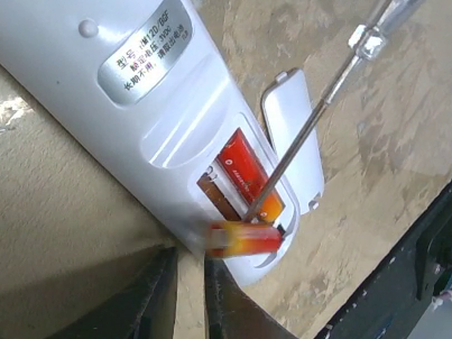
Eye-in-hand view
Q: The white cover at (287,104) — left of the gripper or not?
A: no
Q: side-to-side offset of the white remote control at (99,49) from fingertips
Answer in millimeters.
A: 15mm left or so.
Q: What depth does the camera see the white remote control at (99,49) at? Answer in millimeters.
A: That's 90mm.
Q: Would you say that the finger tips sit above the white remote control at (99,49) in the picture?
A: No.
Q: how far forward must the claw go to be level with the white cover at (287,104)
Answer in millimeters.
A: Still 58mm.
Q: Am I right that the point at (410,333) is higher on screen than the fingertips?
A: No.
